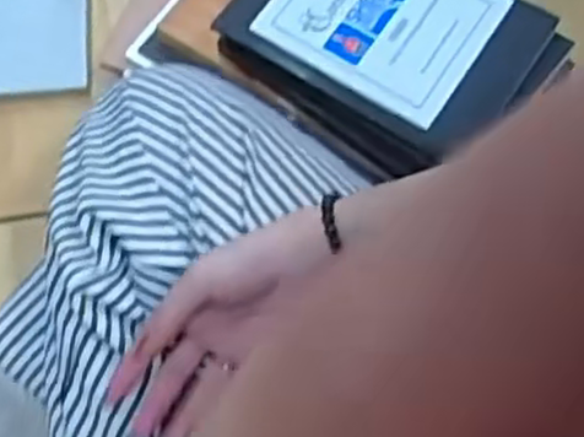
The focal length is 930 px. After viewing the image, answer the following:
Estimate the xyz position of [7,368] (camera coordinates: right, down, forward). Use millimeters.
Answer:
(-215, 114, 702)

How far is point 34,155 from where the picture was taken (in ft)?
2.54

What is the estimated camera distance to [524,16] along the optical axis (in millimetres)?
686

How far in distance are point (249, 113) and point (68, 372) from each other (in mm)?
216

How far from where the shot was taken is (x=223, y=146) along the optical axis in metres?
0.62

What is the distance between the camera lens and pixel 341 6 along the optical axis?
2.269 ft

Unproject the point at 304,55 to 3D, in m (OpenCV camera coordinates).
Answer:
(0.009, -0.118, 0.672)

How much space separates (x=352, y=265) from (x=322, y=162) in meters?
0.11

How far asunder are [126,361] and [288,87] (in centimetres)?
23.1

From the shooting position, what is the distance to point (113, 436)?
2.013 ft

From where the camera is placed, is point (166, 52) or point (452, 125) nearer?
point (452, 125)

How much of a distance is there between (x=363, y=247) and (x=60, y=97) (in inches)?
14.38

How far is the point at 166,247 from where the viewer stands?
0.60m

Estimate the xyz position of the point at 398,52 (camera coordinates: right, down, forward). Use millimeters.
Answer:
(77, -121, 676)

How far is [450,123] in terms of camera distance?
0.65 meters

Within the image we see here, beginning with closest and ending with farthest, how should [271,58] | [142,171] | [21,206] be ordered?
1. [142,171]
2. [271,58]
3. [21,206]

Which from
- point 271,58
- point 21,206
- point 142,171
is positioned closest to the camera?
point 142,171

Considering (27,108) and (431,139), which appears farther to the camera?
(27,108)

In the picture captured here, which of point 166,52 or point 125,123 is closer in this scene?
point 125,123

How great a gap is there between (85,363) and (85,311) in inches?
1.54

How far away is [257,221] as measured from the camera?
1.969 feet

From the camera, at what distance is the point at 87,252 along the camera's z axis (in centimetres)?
61.2

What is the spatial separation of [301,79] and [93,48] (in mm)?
222
